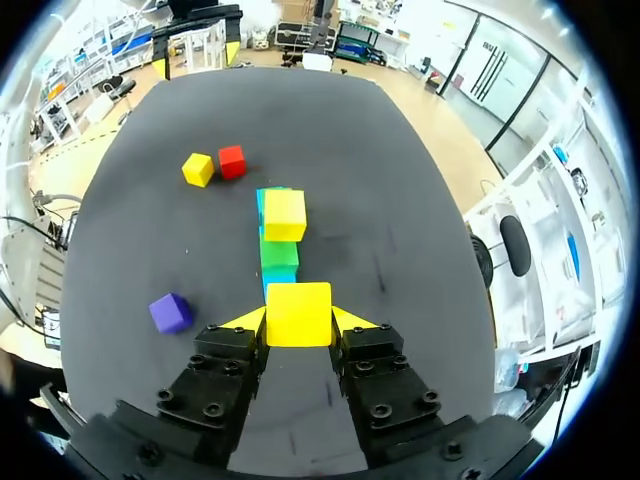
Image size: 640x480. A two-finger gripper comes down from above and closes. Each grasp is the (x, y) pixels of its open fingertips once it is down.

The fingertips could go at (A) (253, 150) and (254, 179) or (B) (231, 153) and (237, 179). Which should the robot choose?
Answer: B

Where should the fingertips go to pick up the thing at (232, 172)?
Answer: [[217, 171], [248, 164]]

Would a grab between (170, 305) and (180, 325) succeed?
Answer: No

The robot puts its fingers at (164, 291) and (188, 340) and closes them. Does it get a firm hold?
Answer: Yes

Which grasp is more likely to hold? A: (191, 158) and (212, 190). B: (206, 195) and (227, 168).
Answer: A

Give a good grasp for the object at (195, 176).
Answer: [[180, 178], [212, 182]]

